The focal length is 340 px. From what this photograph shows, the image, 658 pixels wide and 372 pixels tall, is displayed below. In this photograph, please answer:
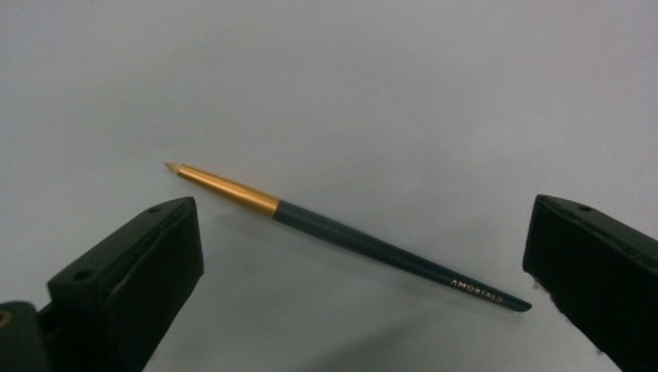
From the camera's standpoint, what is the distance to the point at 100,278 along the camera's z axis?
2.14 inches

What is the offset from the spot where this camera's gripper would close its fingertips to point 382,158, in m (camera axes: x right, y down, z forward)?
(0.010, -0.017, 0.015)

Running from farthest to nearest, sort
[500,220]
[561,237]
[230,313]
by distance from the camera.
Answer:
1. [500,220]
2. [230,313]
3. [561,237]

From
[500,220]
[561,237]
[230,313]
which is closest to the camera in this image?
[561,237]

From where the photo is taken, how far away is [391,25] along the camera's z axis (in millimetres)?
132

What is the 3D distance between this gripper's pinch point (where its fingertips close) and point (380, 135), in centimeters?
3.1

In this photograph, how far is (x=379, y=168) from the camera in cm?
12.7

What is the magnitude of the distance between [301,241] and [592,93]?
0.142 m

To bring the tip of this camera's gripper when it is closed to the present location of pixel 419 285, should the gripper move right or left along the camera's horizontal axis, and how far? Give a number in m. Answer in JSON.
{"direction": "right", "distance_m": 0.024}

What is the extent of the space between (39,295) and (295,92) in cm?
10.5

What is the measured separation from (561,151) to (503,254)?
0.052m

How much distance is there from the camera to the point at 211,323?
0.370 feet

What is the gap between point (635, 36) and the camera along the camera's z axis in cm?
15.3

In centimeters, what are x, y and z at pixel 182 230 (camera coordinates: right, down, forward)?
(-3.5, 1.1, 8.1)

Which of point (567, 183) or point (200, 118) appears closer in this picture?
point (200, 118)

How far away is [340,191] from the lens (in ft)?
0.406

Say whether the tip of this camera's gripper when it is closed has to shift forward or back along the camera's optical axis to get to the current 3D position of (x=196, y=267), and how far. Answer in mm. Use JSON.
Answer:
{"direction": "back", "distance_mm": 23}

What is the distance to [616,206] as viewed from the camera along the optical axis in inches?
5.70

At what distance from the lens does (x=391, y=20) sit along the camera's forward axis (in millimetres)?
132

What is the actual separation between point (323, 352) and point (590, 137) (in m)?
0.144

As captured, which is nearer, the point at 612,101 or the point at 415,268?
the point at 415,268

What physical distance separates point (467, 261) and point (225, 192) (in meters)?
0.095

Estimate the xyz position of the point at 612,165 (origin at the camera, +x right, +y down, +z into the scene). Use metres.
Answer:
(0.124, -0.009, 0.146)

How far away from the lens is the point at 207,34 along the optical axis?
11.9 cm

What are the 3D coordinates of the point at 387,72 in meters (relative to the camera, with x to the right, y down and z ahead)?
(0.023, -0.044, 0.130)

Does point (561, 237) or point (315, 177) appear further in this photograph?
point (315, 177)

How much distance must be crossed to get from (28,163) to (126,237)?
69 millimetres
